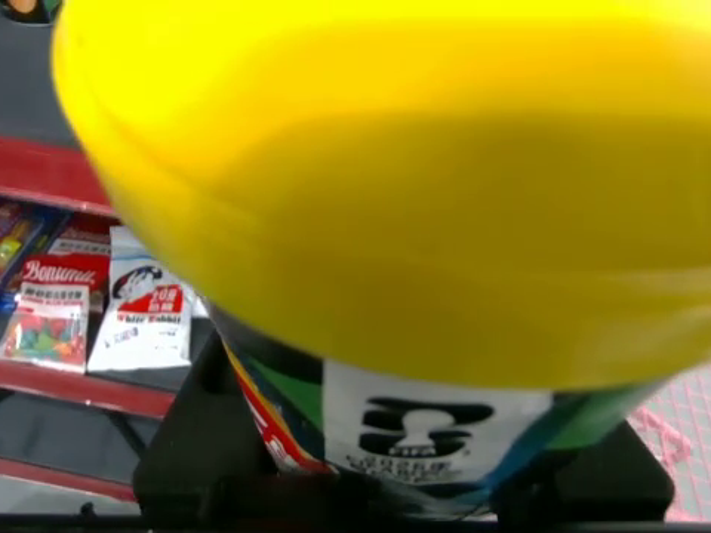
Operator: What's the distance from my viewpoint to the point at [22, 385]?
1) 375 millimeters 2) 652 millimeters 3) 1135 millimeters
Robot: 2
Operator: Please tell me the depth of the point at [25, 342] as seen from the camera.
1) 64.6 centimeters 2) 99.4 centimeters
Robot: 1
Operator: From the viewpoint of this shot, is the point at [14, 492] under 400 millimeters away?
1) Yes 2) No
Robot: 2
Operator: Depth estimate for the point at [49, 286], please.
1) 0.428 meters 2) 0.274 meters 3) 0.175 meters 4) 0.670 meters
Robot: 4
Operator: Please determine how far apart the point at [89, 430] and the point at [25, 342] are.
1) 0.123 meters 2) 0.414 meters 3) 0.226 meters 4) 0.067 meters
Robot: 2
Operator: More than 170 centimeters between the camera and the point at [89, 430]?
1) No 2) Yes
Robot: 1
